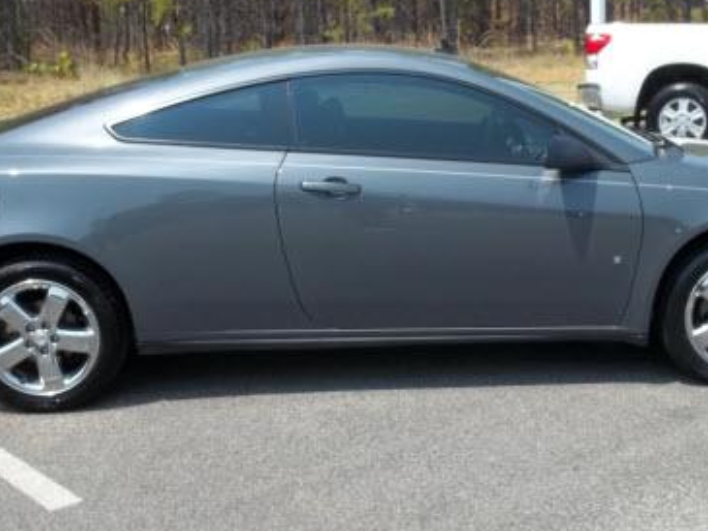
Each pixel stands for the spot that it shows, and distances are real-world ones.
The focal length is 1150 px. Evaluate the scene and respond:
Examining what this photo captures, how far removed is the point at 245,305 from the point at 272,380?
1.85 feet

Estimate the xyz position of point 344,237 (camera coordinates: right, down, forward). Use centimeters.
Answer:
(-4, -12, 476)

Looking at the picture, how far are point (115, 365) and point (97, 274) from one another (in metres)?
0.39

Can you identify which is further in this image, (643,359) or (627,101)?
(627,101)

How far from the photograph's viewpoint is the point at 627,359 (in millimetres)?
5331

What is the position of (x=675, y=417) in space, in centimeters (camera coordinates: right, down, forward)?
(130, 61, 459)

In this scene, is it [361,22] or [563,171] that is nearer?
[563,171]

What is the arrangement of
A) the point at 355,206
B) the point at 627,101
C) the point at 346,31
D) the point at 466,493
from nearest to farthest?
the point at 466,493
the point at 355,206
the point at 627,101
the point at 346,31

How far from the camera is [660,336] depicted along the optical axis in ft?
16.4

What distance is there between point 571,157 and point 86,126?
2.07m

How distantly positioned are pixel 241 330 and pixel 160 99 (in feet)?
3.46

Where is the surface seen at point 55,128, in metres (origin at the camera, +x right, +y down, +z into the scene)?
(-1.28, -0.59, 4.99)

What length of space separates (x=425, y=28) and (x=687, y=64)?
1281 inches

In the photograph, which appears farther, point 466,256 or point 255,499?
point 466,256

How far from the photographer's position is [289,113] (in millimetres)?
4888

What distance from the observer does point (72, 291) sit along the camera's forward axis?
4822 mm

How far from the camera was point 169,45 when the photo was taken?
4423 cm

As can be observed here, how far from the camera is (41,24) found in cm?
4754

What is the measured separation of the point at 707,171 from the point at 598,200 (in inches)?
21.4

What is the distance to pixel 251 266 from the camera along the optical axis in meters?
4.79

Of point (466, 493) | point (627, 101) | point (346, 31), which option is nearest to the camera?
point (466, 493)

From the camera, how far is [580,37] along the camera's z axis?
38.3 metres

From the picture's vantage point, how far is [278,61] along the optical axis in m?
5.02
